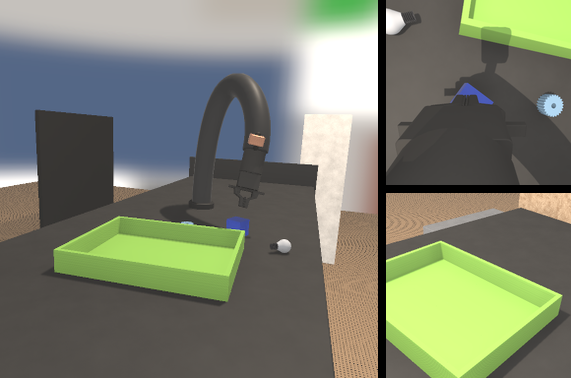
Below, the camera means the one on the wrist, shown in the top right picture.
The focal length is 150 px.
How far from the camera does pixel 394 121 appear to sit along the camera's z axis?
21.6 cm

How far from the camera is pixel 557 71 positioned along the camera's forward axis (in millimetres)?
259

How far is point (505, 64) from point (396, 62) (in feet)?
0.515

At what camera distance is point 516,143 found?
25.2 centimetres

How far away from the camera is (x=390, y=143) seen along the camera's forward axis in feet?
0.711

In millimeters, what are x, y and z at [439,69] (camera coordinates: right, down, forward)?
(-57, -34, 224)

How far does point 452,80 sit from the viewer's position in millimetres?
228

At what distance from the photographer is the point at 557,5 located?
0.819 feet

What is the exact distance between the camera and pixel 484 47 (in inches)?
9.22

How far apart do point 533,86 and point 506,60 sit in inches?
2.41

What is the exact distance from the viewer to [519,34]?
0.651 feet

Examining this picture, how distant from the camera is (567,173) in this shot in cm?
27.3

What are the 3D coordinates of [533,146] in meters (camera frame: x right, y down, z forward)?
(0.092, 0.091, 0.258)

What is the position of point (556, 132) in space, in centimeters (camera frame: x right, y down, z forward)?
(13.4, 6.8, 26.4)

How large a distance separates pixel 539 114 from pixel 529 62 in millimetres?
88

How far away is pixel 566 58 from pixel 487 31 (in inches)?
5.98

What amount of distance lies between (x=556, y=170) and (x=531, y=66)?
0.614ft

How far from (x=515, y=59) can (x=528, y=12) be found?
0.251 ft
